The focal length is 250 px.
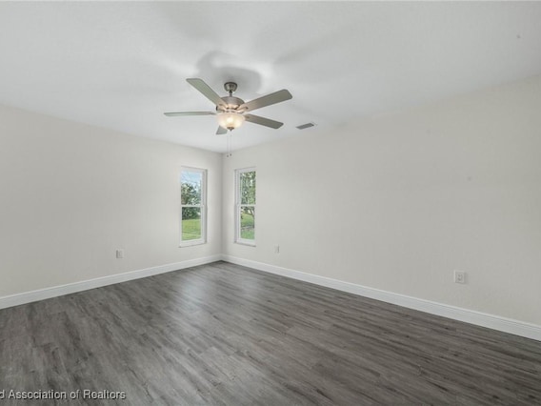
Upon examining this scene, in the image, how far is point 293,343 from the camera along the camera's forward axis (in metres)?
2.31

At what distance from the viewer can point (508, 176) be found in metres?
2.67

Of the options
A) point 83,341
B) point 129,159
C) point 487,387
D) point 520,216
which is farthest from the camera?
point 129,159

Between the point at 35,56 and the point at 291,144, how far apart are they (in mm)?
3437

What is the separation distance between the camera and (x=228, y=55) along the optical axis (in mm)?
2014

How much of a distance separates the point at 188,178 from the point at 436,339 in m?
4.64

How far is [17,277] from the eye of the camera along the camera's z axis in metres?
2.92

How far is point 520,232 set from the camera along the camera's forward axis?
260 centimetres

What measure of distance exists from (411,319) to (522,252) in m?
1.26

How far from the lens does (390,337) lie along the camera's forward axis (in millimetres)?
2472

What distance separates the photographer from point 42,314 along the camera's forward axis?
8.81 ft

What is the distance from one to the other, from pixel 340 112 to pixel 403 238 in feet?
6.05

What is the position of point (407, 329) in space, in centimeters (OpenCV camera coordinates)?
(141, 131, 265)

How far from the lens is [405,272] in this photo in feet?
10.7

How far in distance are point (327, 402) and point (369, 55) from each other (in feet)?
8.54

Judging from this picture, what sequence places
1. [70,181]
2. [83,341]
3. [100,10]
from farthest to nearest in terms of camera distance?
1. [70,181]
2. [83,341]
3. [100,10]

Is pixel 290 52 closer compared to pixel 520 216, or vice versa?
pixel 290 52

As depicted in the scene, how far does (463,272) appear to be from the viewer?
9.45ft

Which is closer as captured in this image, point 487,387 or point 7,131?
point 487,387

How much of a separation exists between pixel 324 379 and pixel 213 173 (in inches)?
175

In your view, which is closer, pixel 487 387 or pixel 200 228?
pixel 487 387

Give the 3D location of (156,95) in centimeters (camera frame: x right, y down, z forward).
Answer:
(-128, -120, 269)

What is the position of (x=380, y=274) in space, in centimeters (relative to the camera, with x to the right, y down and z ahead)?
(148, 97, 345)
